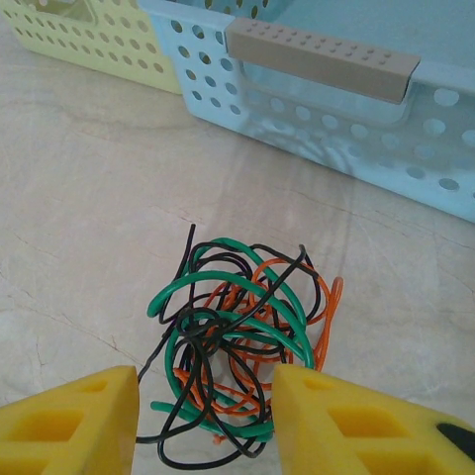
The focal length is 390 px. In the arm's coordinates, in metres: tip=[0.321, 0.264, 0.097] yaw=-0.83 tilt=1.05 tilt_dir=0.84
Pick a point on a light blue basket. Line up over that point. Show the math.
Light blue basket: pixel (441, 147)
Going straight down, the gripper lands at: (230, 421)
Gap right in the image ≈ 0.095 m
Gap up in the image ≈ 0.098 m
Image right, in the arm's axes = (cos(yaw), sin(yaw)) = (cos(-0.83), sin(-0.83)) = (0.675, -0.738)
Image up, in the arm's axes = (-sin(yaw), cos(yaw)) = (0.738, 0.675)
Move = gap right × image right + gap up × image up = 0.095 × (0.675, -0.738) + 0.098 × (0.738, 0.675) = (0.136, -0.004) m
Goal = tip + move = (0.321, 0.264) + (0.136, -0.004) = (0.457, 0.260) m
Length of the move = √(0.136² + (-0.004)²) = 0.136 m
Lined up to begin with (within 0.02 m)? 0.136 ≥ 0.02, so no
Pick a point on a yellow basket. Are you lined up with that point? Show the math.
Yellow basket: pixel (107, 37)
Going straight down, the gripper lands at: (230, 421)
Gap right in the image ≈ -0.073 m
Gap up in the image ≈ 0.243 m
Image right, in the arm's axes = (cos(yaw), sin(yaw)) = (cos(-0.83), sin(-0.83)) = (0.675, -0.738)
Image up, in the arm's axes = (-sin(yaw), cos(yaw)) = (0.738, 0.675)
Move = gap right × image right + gap up × image up = -0.073 × (0.675, -0.738) + 0.243 × (0.738, 0.675) = (0.130, 0.218) m
Goal = tip + move = (0.321, 0.264) + (0.130, 0.218) = (0.451, 0.482) m
Length of the move = √(0.130² + 0.218²) = 0.254 m
Lined up (within 0.02 m)? 0.254 ≥ 0.02, so no
